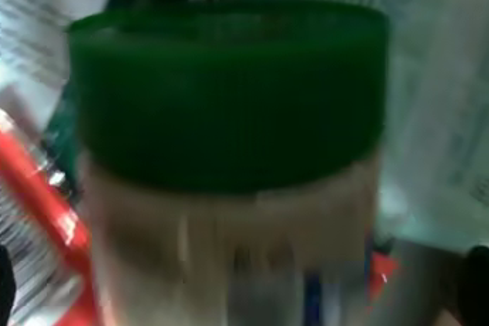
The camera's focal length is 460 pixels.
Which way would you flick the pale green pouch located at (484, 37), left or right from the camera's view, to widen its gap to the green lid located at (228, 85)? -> right
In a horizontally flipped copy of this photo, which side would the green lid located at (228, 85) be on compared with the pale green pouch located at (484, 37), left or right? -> right
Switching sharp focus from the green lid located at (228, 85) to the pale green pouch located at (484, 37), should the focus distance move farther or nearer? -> farther
